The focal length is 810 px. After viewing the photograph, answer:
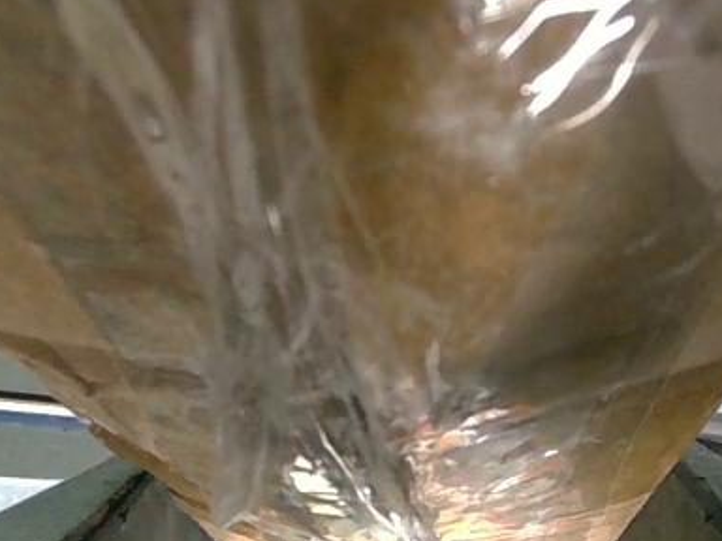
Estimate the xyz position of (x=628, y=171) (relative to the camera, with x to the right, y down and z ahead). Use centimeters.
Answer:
(1.8, -0.6, 5.2)

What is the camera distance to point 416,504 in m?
0.087

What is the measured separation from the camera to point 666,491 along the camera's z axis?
10.1cm

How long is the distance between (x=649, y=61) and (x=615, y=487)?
2.46 inches

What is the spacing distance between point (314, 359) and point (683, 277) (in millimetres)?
30

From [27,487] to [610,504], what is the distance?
41.7 centimetres

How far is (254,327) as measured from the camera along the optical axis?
65 mm

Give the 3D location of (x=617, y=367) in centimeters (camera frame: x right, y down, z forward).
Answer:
(2.3, 0.9, 7.0)

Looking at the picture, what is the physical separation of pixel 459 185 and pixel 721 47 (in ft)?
0.058

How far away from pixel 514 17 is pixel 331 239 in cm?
2.0

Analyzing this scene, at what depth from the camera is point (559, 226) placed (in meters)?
0.056

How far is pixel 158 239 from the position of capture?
0.059m

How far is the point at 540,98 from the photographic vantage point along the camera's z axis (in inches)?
1.89

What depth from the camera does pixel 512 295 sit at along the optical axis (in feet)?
0.199

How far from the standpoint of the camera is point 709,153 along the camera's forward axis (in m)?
0.051

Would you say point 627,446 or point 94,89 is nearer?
point 94,89

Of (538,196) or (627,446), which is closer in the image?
(538,196)

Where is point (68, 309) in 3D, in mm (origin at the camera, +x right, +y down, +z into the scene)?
(-23, 3, 66)

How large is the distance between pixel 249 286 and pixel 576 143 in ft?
0.086

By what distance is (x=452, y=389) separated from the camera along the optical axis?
0.069 m

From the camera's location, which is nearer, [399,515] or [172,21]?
[172,21]
